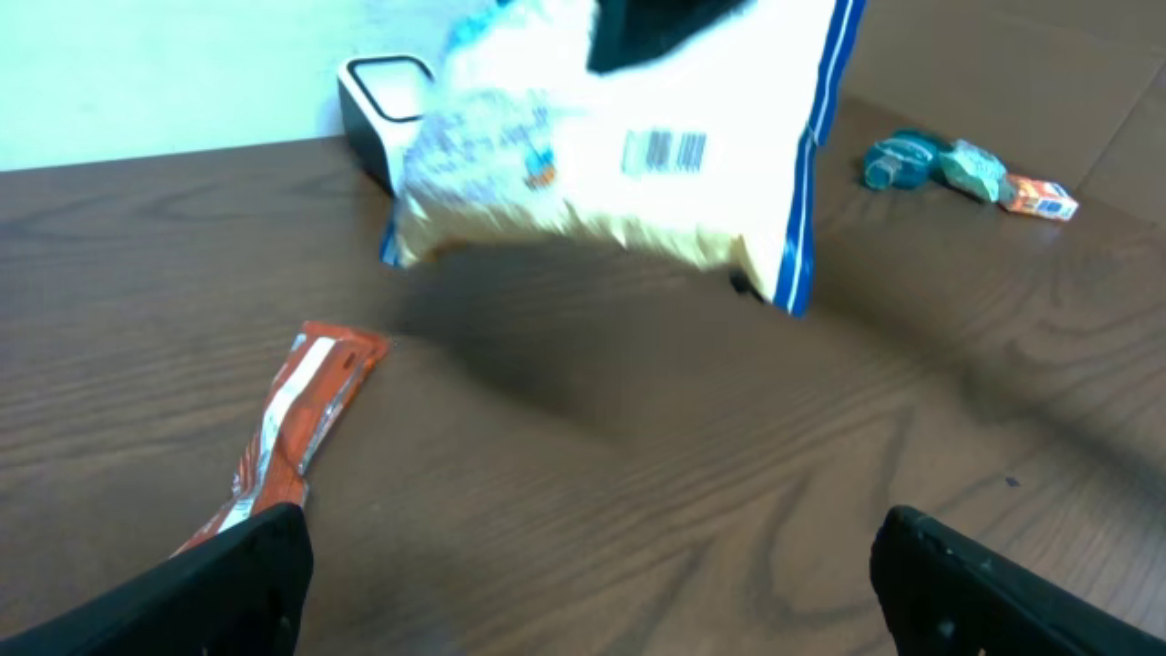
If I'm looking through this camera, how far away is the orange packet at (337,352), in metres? 0.357 m
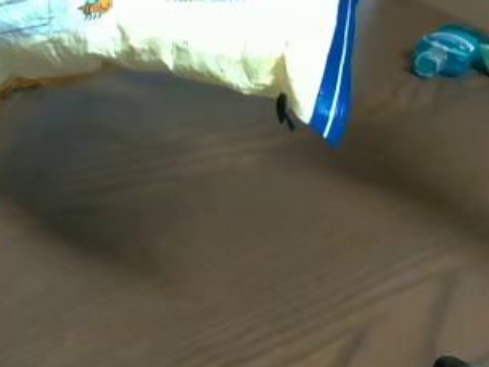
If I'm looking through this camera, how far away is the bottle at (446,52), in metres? 0.691 m
